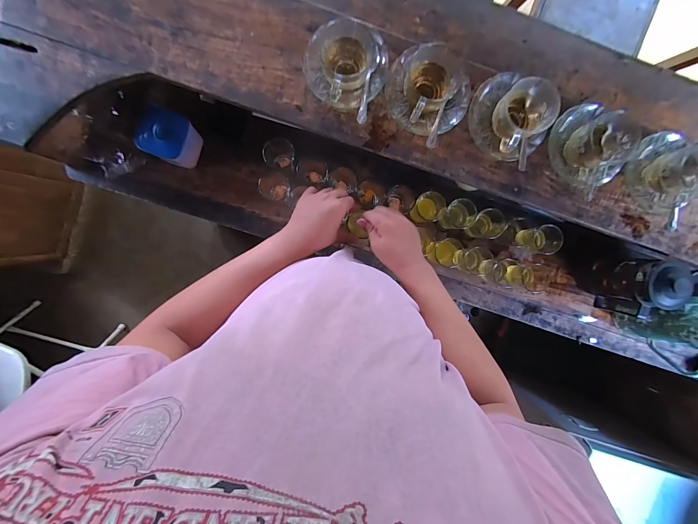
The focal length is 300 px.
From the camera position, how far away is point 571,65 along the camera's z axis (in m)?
0.65

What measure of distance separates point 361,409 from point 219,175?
0.59 meters

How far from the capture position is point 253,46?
19.88 inches

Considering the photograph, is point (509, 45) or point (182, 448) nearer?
point (182, 448)

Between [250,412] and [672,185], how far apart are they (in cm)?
69.6

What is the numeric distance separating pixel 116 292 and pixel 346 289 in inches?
56.24

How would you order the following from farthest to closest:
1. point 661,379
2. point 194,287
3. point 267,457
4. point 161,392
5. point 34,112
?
point 661,379, point 34,112, point 194,287, point 161,392, point 267,457

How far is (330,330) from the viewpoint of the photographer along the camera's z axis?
1.008 feet

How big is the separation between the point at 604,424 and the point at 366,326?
145.0 cm

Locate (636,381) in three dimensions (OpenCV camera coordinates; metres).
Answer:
(1.106, 0.460, 1.147)

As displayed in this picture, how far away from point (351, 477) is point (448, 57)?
0.54m

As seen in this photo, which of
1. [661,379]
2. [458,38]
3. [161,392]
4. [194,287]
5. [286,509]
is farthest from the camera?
[661,379]

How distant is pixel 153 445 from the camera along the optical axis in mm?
188

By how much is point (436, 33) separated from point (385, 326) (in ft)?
2.21

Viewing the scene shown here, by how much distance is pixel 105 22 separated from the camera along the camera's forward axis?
0.49 m

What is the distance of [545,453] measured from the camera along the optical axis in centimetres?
33.1

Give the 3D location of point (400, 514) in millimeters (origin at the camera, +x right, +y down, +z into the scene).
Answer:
(32, 155, 183)

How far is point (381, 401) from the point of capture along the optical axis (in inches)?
9.74

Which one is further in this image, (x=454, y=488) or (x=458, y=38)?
(x=458, y=38)

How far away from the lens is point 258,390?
0.749ft

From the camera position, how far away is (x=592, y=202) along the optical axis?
534mm

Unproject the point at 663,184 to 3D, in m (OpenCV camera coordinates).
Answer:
(0.525, -0.129, 0.499)
